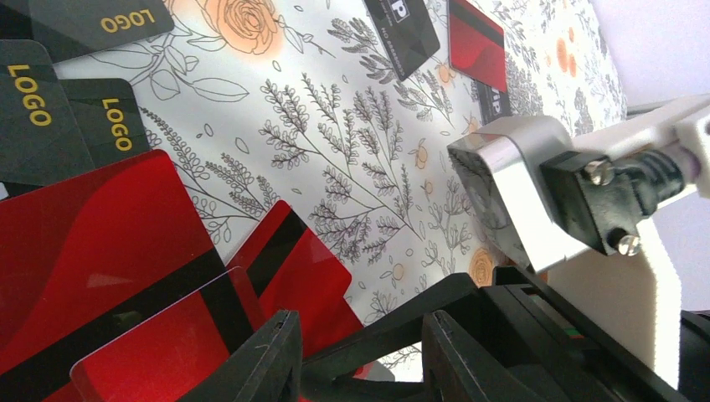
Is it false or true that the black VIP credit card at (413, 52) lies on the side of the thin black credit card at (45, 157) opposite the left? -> true
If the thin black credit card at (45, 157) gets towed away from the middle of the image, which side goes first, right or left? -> left
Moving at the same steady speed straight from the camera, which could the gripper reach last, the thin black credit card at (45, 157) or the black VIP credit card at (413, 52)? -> the black VIP credit card
